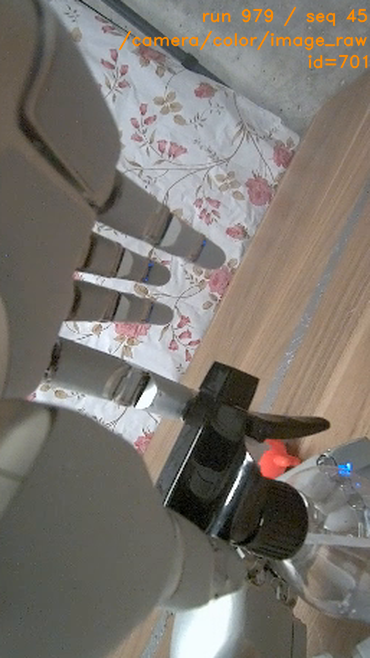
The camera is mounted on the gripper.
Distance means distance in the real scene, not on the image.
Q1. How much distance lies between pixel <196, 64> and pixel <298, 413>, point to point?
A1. 27.0 inches

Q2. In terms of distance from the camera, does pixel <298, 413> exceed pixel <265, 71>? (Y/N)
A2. N

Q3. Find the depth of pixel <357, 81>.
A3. 24.6 inches

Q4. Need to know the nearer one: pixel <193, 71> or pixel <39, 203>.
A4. pixel <39, 203>

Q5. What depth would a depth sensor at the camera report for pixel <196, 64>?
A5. 25.5 inches

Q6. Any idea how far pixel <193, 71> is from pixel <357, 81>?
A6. 11.1 inches

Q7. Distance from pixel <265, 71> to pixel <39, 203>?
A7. 31.9 inches

